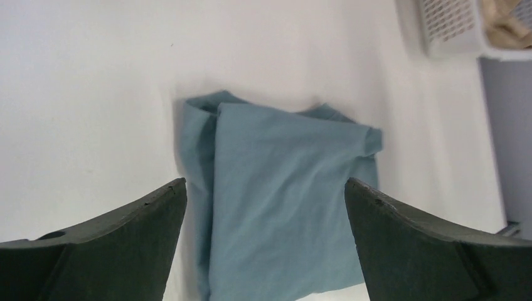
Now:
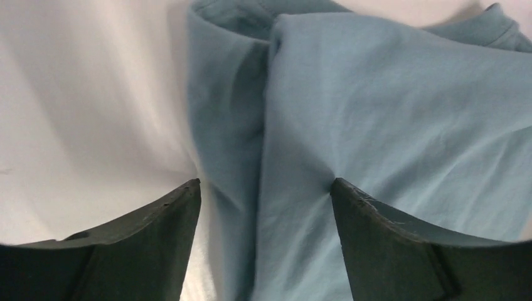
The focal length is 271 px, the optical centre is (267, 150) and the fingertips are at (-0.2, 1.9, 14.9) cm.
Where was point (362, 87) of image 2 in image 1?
[261, 135]
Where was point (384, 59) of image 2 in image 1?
[270, 123]
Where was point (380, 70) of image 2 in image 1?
[269, 127]
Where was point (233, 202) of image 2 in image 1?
[200, 189]
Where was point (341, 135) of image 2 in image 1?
[255, 157]
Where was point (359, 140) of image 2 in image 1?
[265, 161]
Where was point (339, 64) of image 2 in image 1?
[248, 124]
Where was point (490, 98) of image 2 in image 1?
[325, 140]
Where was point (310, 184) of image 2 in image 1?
[241, 179]
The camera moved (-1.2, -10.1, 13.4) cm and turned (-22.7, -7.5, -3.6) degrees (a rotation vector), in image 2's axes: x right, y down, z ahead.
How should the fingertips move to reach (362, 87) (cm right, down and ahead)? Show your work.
Match in image 1: (261, 135)
Lens distortion: small
Corrected for the turn = (261, 135) rotated by (22.7, 7.5, 3.6) degrees = (303, 19)
Disparity in y = 19 − 87 = -68 px
Pixels from centre = 19 − 150 = -131 px
Depth = (focal length × move down − pixels from centre × move ahead) / disparity = (271 × (-10.1) − (-131) × 13.4) / (-68) = (-2737.1 − (-1755.4)) / (-68) = -981.7 / (-68) = 14.4 cm
Right of the camera = (x − centre x) × depth / focal length = (362 − 267) × 14.4 / 271 = 5.0 cm
Down from the camera = (y − centre y) × depth / focal length = (87 − 150) × 14.4 / 271 = -3.3 cm
From the fingertips = (right, down, depth) − fingertips = (5.0, -3.3, 14.4) − (-0.2, 1.9, 14.9) = (5.2, -5.2, -0.5) cm
Would the fingertips close on that exact spot? no
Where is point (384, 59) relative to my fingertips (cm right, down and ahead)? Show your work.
Match in image 1: (270, 123)
Lens distortion: small
Corrected for the turn = (270, 123) rotated by (22.7, 7.5, 3.6) degrees = (315, 4)
Disparity in x = 315 − 384 = -69 px
Pixels from centre = 315 − 267 = 48 px
Depth = (focal length × move right − pixels from centre × move ahead) / disparity = (271 × (-1.2) − 48 × 13.4) / (-69) = (-325.2 − 643.2) / (-69) = -968.4 / (-69) = 14.0 cm
Right of the camera = (x − centre x) × depth / focal length = (384 − 267) × 14.0 / 271 = 6.0 cm
Down from the camera = (y − centre y) × depth / focal length = (59 − 150) × 14.0 / 271 = -4.7 cm
From the fingertips = (right, down, depth) − fingertips = (6.0, -4.7, 14.0) − (-0.2, 1.9, 14.9) = (6.2, -6.6, -0.9) cm
Would the fingertips close on that exact spot? no
